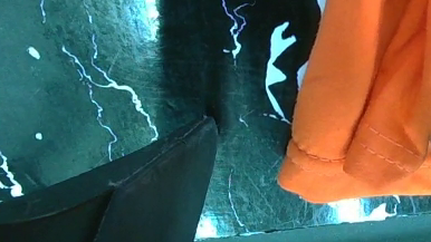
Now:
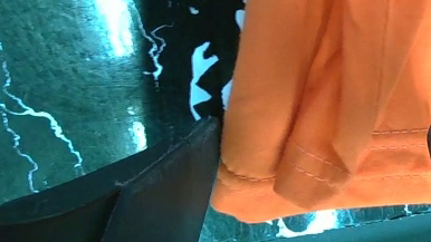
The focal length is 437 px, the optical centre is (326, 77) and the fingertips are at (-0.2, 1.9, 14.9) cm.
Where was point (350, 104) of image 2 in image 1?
[428, 86]
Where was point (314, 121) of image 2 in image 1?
[388, 103]
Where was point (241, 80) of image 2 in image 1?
[318, 60]
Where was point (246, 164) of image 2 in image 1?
[318, 144]
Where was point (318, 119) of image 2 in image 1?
[392, 102]
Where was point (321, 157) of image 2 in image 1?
[392, 140]
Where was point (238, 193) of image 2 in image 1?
[307, 172]
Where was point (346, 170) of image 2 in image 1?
[417, 152]
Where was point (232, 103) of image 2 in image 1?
[307, 83]
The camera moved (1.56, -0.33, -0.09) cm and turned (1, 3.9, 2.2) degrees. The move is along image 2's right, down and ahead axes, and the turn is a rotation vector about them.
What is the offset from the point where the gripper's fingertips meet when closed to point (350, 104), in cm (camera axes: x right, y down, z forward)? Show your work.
Same point in image 1: (428, 86)
Lens distortion: small
Corrected for the turn = (428, 86) rotated by (-1, -3.9, -2.2) degrees = (398, 90)
Parallax in x = 398 − 350 = 48 px
Pixels from centre = 398 − 326 = 72 px
Depth = (focal length × move right − pixels from centre × move ahead) ÷ parallax = (437 × 1.56 − 72 × (-0.09)) ÷ 48 = (681.72 − (-6.48)) ÷ 48 = 688.2 ÷ 48 = 14.3 cm
Right of the camera = (x − centre x) × depth ÷ focal length = (350 − 326) × 14.3 ÷ 437 = 0.8 cm
Down from the camera = (y − centre y) × depth ÷ focal length = (104 − 77) × 14.3 ÷ 437 = 0.9 cm
From the fingertips = (right, down, depth) − fingertips = (0.8, 0.9, 14.3) − (-0.2, 1.9, 14.9) = (1.0, -1.0, -0.6) cm
Would closing now pinch that exact spot? maybe
